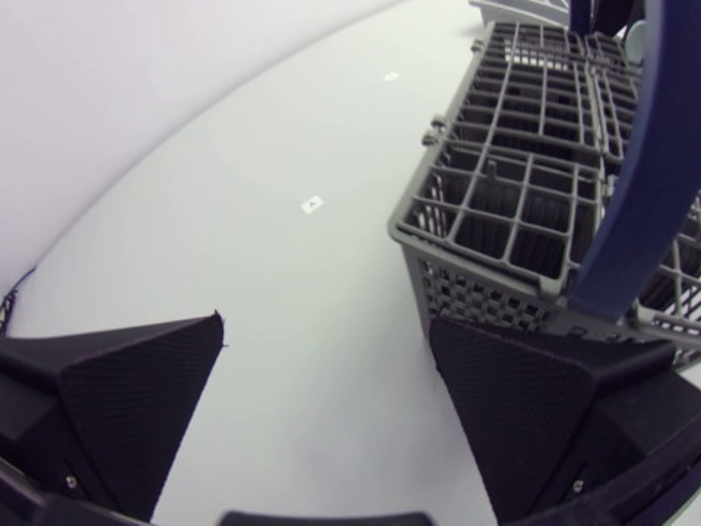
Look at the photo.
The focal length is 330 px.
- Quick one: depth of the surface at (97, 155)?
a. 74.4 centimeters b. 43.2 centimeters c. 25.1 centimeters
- b. 43.2 centimeters
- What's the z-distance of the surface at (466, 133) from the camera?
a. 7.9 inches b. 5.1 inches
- b. 5.1 inches
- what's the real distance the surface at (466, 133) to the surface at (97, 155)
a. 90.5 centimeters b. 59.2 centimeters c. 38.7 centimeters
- b. 59.2 centimeters
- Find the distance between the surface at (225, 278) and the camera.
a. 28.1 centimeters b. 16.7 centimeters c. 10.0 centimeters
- a. 28.1 centimeters
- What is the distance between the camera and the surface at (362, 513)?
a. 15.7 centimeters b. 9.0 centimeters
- a. 15.7 centimeters
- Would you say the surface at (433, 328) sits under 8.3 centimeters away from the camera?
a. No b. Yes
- a. No
